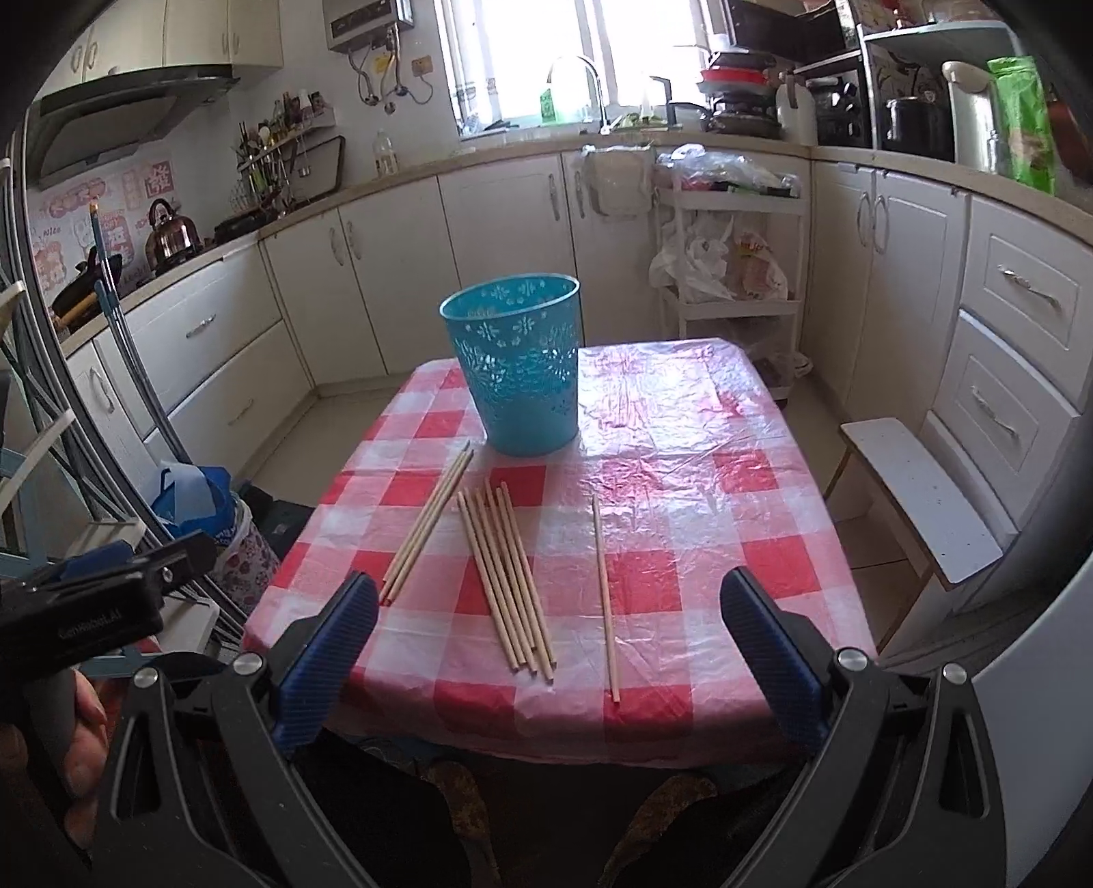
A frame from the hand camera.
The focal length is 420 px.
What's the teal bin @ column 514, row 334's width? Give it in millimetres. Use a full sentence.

The teal bin @ column 514, row 334 has a width of 110mm.

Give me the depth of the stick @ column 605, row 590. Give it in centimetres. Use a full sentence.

In this image, the depth of the stick @ column 605, row 590 is roughly 29.5cm.

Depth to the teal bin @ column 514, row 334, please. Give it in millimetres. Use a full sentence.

The teal bin @ column 514, row 334 appears at a camera distance of 343mm.

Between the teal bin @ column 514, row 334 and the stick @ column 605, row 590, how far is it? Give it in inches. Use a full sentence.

The actual distance between the stick @ column 605, row 590 and the teal bin @ column 514, row 334 is close to 8.6in.

